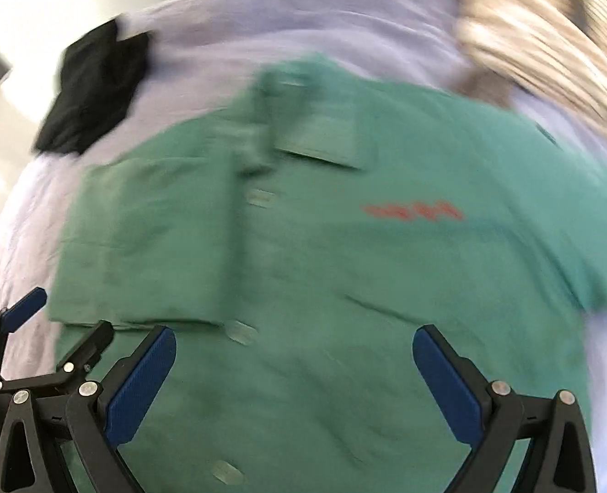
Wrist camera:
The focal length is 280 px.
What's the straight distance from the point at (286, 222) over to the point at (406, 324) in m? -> Around 0.123 m, point to point.
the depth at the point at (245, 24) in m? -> 0.403 m, roughly.
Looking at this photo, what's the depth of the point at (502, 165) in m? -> The depth is 0.199 m.
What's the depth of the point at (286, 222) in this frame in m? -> Estimated at 0.232 m.
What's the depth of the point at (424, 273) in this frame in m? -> The point at (424, 273) sits about 0.189 m away.
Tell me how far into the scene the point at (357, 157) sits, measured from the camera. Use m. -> Depth: 0.239 m.
